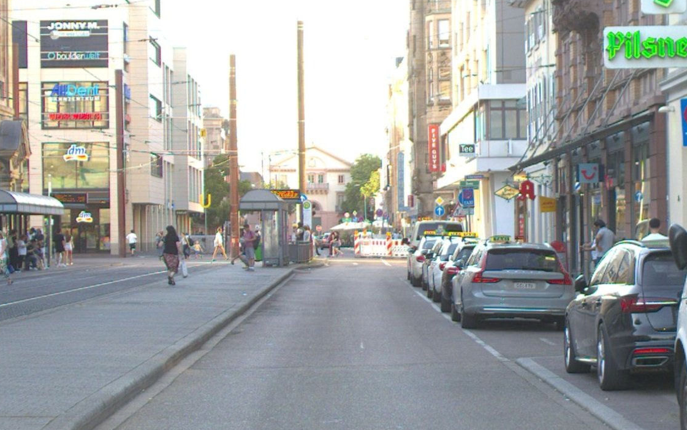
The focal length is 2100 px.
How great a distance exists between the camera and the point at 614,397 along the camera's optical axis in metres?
18.0

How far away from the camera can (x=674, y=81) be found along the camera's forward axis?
47.2m

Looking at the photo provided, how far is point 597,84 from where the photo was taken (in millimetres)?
62513

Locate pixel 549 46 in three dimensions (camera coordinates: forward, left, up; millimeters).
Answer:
(78128, -7645, 6202)

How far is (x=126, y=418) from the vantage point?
16.3 metres

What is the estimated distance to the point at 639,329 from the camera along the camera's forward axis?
1907 centimetres

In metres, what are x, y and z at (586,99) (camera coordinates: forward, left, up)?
(66.14, -7.64, 3.62)

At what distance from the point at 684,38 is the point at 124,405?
985 inches

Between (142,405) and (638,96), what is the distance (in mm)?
37125

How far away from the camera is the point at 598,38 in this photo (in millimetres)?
62095

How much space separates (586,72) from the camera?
66.2 meters

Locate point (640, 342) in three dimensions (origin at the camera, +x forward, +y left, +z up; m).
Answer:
(18.82, -2.67, -1.14)

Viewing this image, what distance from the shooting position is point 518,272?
112 feet

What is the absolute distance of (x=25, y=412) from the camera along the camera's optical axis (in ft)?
49.9

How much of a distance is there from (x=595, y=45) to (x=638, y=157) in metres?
11.5
